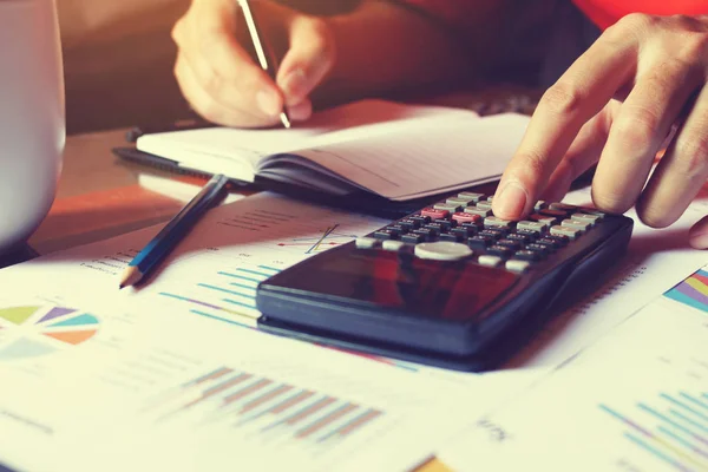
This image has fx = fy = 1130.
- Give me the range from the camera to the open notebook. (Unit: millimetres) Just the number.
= 589
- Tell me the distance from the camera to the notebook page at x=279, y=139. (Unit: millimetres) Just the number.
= 662
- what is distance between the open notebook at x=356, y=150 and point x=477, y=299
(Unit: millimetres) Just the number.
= 221
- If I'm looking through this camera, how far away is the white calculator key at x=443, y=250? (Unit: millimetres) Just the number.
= 423
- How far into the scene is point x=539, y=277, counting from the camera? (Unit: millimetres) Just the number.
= 401
